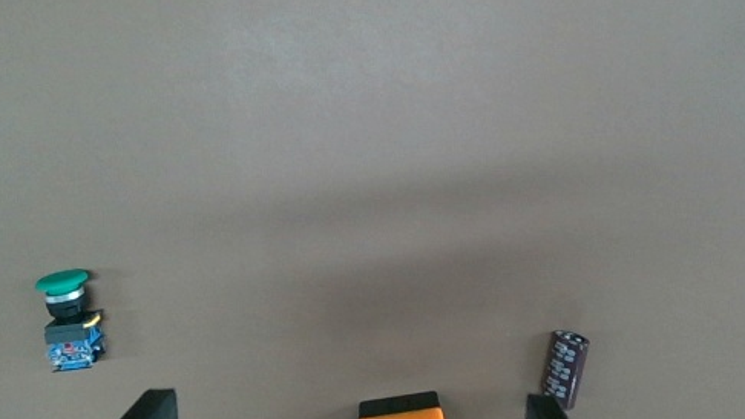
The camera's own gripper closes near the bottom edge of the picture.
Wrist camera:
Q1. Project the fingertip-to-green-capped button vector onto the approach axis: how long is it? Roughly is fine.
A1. About 0.31 m

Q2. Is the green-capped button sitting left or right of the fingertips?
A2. Left

